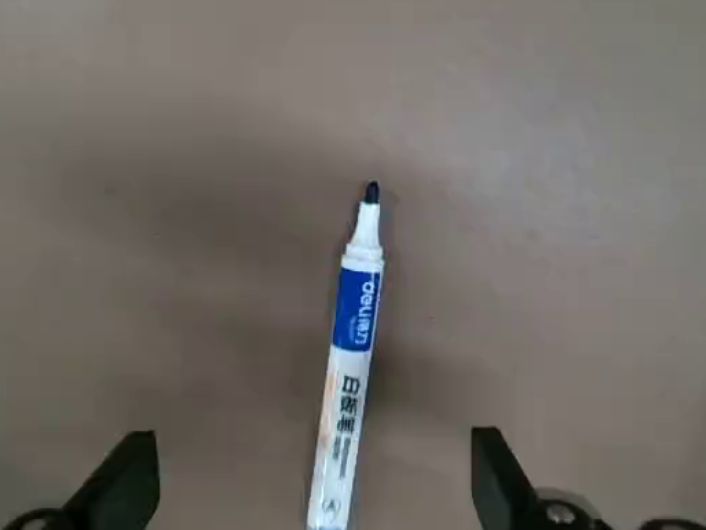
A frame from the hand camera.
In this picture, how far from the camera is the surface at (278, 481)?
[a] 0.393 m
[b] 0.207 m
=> [b]
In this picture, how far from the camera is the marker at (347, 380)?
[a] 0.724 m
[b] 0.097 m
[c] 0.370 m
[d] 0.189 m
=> [d]
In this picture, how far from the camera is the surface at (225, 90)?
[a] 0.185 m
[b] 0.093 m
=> [a]
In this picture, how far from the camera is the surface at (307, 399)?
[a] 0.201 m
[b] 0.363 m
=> [a]
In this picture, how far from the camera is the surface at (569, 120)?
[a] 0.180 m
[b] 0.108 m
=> [a]
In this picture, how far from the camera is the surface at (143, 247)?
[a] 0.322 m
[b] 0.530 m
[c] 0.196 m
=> [c]
